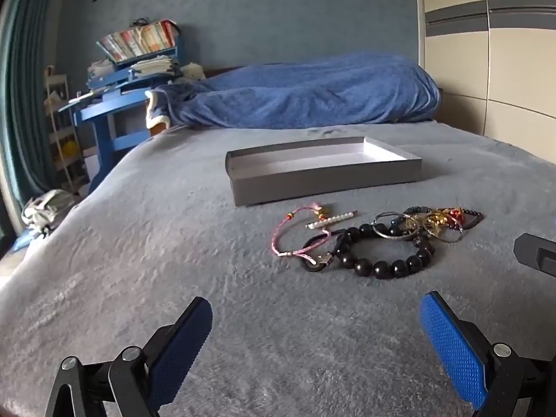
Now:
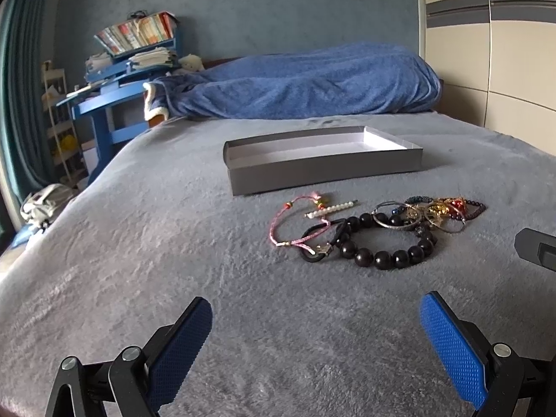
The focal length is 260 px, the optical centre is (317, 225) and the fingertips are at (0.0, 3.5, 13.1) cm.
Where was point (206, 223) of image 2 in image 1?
[209, 233]
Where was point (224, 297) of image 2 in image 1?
[228, 305]
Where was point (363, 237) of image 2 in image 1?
[363, 247]
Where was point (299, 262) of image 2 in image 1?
[300, 272]
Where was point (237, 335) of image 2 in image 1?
[241, 342]
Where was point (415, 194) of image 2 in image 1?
[414, 204]
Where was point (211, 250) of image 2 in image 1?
[214, 260]
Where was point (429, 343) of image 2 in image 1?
[428, 346]
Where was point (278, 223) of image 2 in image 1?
[280, 234]
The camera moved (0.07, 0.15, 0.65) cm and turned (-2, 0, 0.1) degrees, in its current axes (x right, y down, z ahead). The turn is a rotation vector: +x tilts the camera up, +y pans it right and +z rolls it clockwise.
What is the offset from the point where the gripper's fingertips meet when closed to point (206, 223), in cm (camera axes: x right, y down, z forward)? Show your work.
In image 1: (209, 233)
Lens distortion: small
Without the rotation = (209, 233) rotated by (2, 0, -0.1) degrees = (209, 224)
Shift in x = 209 − 206 = 3 px, too small to triangulate
Depth ≈ 25.8 cm
Right of the camera ≈ -11.7 cm
Down from the camera ≈ -0.2 cm
From the fingertips = (right, down, depth) − fingertips = (-11.7, -0.2, 25.8) − (0.0, 3.5, 13.1) = (-11.7, -3.7, 12.7) cm
If I closed now, would that point be between the fingertips? no
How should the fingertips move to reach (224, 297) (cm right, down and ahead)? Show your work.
In image 1: (228, 305)
Lens distortion: small
Without the rotation = (228, 305) rotated by (2, 0, -0.1) degrees = (229, 295)
Shift in x = 229 − 224 = 5 px, too small to triangulate
Depth ≈ 16.7 cm
Right of the camera ≈ -6.4 cm
Down from the camera ≈ 5.0 cm
From the fingertips = (right, down, depth) − fingertips = (-6.4, 5.0, 16.7) − (0.0, 3.5, 13.1) = (-6.4, 1.5, 3.6) cm
If I closed now, would that point be between the fingertips? no
